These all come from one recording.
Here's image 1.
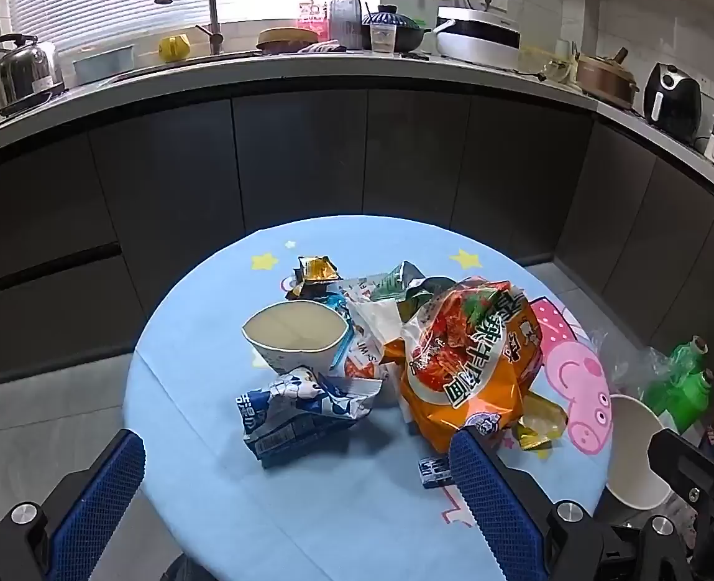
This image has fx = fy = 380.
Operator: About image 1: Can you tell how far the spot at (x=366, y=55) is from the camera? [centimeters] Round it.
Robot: 86
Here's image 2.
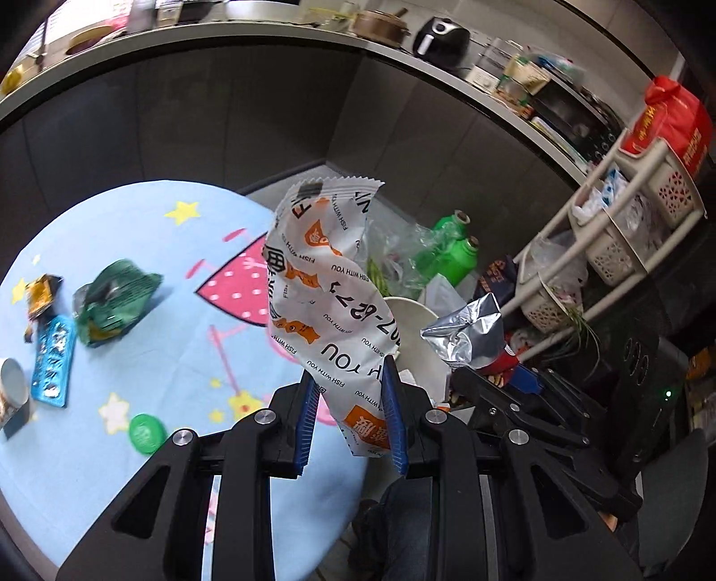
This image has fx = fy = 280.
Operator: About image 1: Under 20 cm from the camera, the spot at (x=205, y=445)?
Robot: No.
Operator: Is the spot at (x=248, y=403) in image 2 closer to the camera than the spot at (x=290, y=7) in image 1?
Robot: Yes.
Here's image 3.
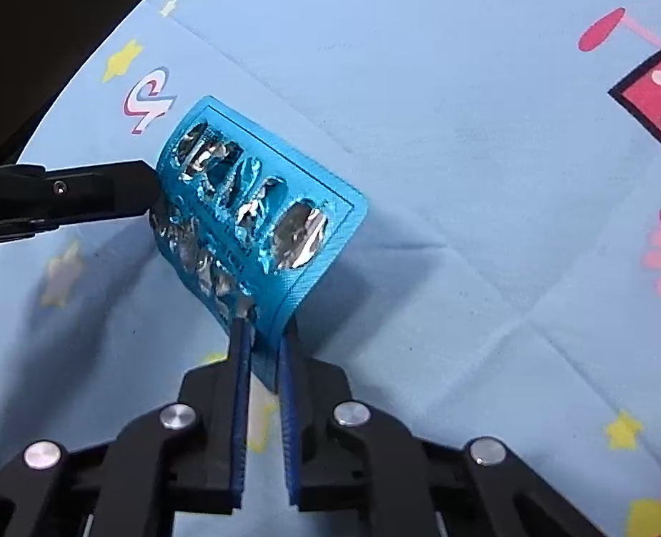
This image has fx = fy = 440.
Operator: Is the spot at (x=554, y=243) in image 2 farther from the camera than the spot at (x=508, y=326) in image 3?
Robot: Yes.
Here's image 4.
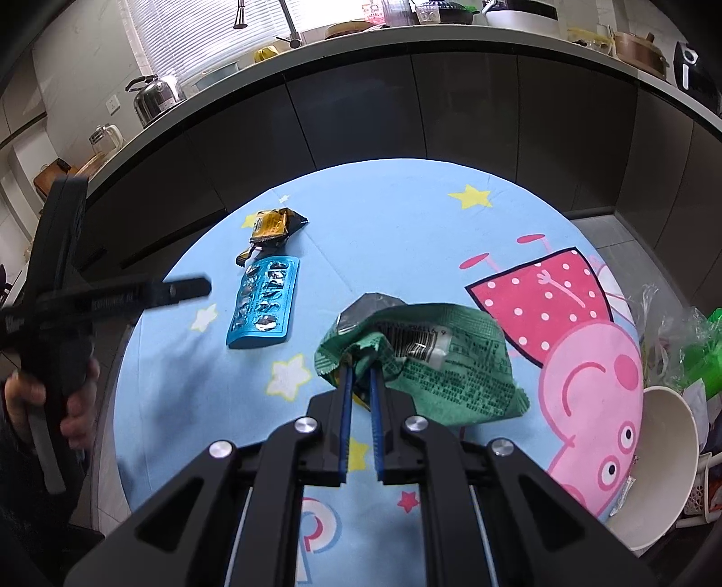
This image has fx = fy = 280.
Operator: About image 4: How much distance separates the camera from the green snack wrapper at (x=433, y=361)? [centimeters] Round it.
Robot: 13
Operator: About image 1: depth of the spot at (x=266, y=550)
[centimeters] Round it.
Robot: 23
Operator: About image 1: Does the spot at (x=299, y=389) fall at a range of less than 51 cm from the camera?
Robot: Yes.
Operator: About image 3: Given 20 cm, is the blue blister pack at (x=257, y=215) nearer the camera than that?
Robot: Yes.
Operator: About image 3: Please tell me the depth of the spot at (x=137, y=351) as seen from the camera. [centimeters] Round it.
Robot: 16
